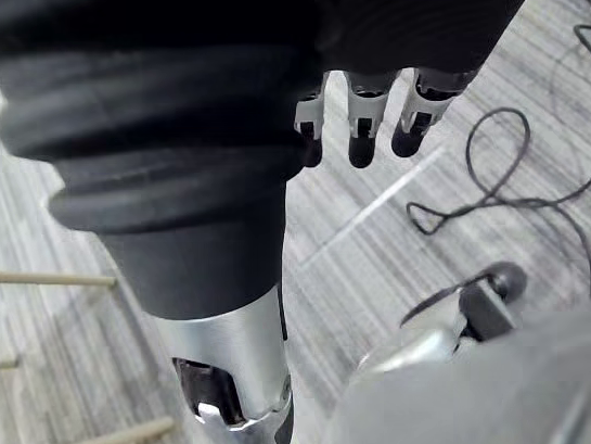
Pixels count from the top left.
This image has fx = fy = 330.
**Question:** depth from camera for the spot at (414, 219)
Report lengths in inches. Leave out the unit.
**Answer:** 22.2

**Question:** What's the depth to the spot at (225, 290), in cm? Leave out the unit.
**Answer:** 6.2

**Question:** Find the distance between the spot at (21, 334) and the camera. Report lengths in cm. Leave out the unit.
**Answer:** 96.0

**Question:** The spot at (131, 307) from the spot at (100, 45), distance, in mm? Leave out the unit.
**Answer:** 872

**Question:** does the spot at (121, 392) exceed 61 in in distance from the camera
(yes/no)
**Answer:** No.

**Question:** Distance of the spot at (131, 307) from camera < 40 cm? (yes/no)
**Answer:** No.

